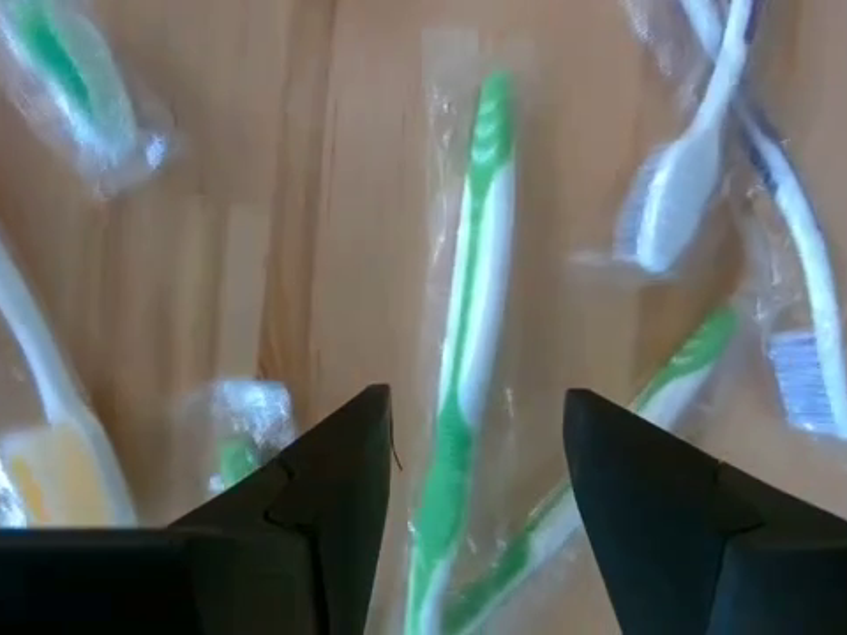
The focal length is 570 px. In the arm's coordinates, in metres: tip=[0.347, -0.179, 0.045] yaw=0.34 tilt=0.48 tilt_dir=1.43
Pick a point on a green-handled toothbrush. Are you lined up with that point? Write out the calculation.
Green-handled toothbrush: at (464, 336)
Spot straight below the gripper: (447, 412)
Error right in the picture ≈ 0.003 m
Error up in the picture ≈ 0.017 m
Picture right, in the arm's axes = (cos(yaw), sin(yaw)) = (cos(0.34), sin(0.34)) = (0.943, 0.333)
Picture up, in the arm's axes = (-sin(yaw), cos(yaw)) = (-0.333, 0.943)
Move = error right · picture right + error up · picture up = 0.003 · (0.943, 0.333) + 0.017 · (-0.333, 0.943) = (-0.003, 0.017) m
New position = tip + move = (0.347, -0.179) + (-0.003, 0.017) = (0.344, -0.162) m
Length of the move = √((-0.003)² + 0.017²) = 0.017 m
Lined up (within 0.02 m)? 0.017 < 0.02, so yes
